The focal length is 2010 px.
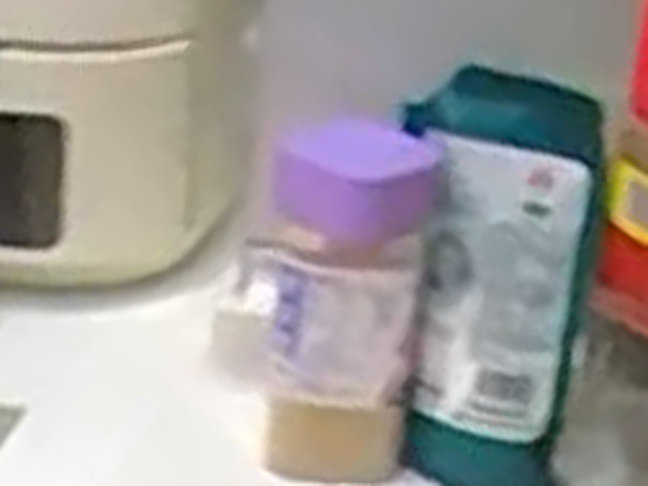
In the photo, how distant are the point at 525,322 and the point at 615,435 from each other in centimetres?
8.0

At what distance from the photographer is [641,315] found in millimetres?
862

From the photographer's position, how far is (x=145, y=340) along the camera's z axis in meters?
1.023

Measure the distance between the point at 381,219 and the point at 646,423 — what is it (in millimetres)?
155

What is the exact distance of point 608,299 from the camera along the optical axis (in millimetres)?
873

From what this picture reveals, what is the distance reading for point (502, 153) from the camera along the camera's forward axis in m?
0.883

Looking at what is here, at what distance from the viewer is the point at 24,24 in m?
1.027

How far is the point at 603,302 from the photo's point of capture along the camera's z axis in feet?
2.869

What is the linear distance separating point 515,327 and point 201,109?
251mm

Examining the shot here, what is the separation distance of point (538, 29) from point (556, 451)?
201 mm

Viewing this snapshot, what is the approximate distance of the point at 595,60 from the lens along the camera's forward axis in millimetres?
858

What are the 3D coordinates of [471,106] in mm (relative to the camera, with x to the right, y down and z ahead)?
(67, -61, 902)

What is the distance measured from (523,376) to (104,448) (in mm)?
211

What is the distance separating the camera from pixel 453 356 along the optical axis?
908 mm

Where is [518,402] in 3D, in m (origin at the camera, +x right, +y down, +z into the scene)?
(0.087, 0.071, 0.907)

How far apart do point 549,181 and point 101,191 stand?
283 mm

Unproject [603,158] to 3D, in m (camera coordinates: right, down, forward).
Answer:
(0.119, -0.036, 0.855)

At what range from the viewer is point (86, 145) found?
1055 millimetres
